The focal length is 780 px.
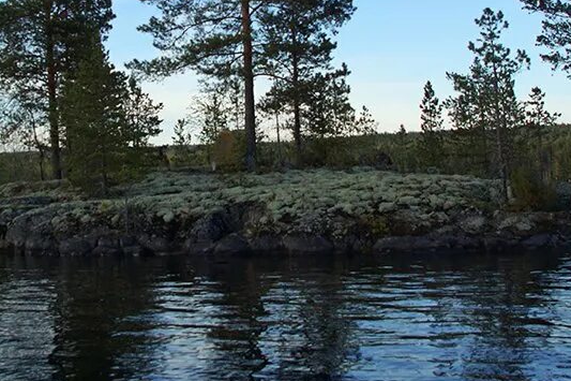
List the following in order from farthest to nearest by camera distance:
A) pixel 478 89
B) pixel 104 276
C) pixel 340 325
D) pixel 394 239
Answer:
pixel 478 89 → pixel 394 239 → pixel 104 276 → pixel 340 325

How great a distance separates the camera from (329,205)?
101 ft

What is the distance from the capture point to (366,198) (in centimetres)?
3122

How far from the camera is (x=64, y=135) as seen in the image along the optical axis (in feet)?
123

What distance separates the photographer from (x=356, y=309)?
15626 millimetres

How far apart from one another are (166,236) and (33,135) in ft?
51.3

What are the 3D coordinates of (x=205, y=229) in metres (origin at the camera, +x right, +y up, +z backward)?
(-3.18, -1.46, -30.54)

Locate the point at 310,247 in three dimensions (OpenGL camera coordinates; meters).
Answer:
(0.81, -1.99, -29.17)

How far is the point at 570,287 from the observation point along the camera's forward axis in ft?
61.5

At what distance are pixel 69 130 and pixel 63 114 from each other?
43.8 inches

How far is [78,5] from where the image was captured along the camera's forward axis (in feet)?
133

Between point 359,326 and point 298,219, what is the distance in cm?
1645

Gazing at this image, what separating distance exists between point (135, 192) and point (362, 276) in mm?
17480

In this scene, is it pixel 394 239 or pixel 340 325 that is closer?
pixel 340 325

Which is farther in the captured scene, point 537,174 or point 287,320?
point 537,174

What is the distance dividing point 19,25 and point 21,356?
103 ft

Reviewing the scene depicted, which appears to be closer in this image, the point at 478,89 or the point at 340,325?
the point at 340,325

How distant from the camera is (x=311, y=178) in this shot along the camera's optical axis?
117 feet

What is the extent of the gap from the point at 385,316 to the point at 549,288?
5461 millimetres

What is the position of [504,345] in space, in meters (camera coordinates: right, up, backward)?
(3.12, -2.19, -12.24)

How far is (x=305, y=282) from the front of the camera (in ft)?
66.4

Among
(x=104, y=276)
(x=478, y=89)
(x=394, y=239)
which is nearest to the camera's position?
(x=104, y=276)

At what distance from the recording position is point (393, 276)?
21.3 meters
